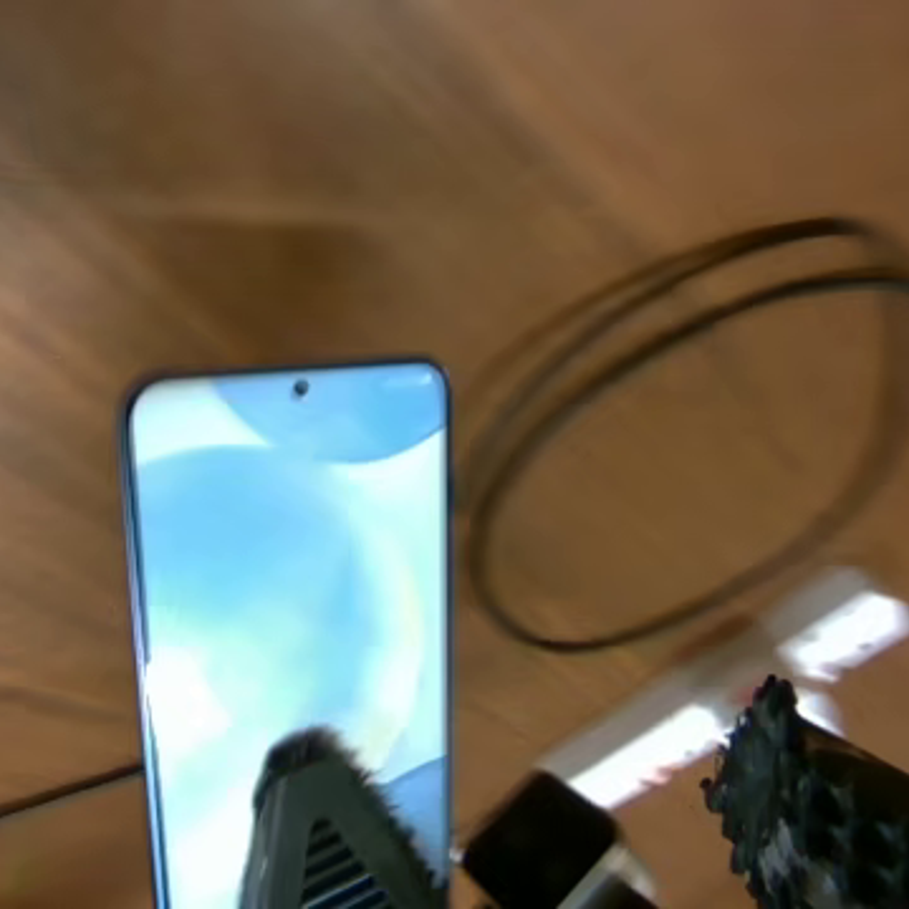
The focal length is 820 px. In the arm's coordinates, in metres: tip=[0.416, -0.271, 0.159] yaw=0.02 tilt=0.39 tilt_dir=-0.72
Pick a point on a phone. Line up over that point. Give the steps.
Phone: at (284, 458)
Where the gripper would land: (227, 377)
Gap right in the image: about 0.009 m
Gap up in the image: about -0.019 m
Image right, in the arm's axes = (cos(yaw), sin(yaw)) = (cos(0.02), sin(0.02)) = (1.000, 0.020)
Image up, in the arm's axes = (-sin(yaw), cos(yaw)) = (-0.020, 1.000)
Move = gap right * image right + gap up * image up = 0.009 * (1.000, 0.020) + (-0.019) * (-0.020, 1.000) = (0.009, -0.019) m
Goal = tip + move = (0.416, -0.271) + (0.009, -0.019) = (0.425, -0.290) m
Length of the move = sqrt(0.009^2 + (-0.019)^2) = 0.021 m
Lined up already (within 0.02 m)? 0.021 >= 0.02, so no
